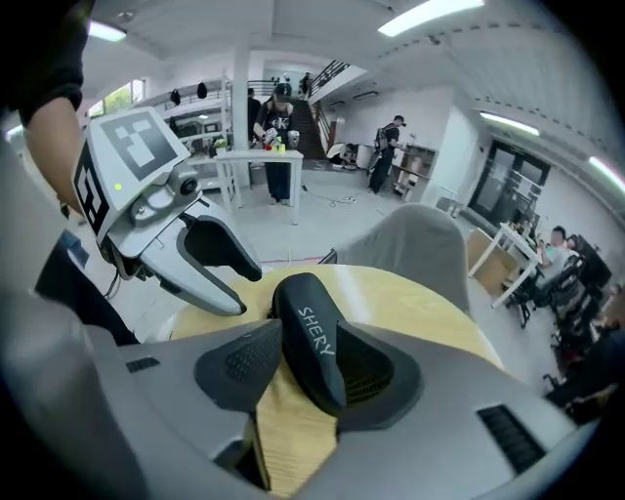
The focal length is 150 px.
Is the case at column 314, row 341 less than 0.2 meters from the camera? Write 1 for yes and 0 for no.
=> 1
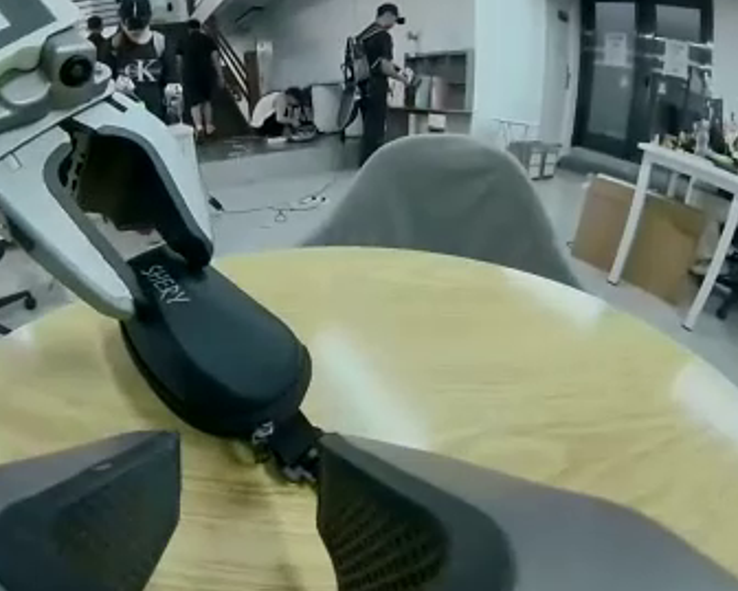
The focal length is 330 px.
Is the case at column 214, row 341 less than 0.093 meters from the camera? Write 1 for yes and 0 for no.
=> 0
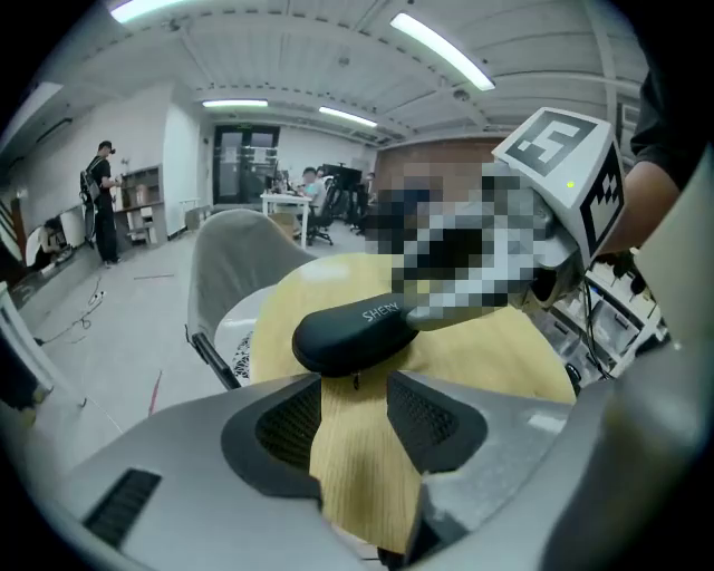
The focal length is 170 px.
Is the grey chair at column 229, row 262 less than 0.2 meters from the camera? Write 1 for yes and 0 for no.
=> 0
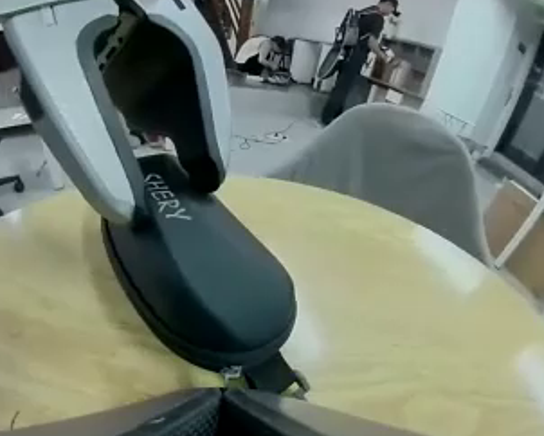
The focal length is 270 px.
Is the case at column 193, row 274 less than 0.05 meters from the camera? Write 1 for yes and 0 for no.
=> 0
